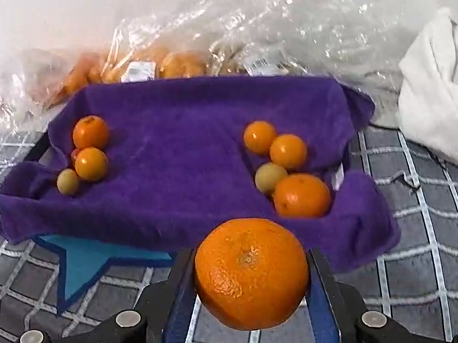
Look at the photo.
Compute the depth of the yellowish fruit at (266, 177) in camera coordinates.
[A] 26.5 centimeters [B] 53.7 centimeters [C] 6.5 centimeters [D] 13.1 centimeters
A
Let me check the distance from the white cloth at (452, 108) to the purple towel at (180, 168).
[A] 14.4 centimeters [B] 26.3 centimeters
B
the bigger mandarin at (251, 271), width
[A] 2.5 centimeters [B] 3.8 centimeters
B
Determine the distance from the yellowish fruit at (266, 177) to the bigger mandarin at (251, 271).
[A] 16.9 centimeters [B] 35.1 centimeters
A
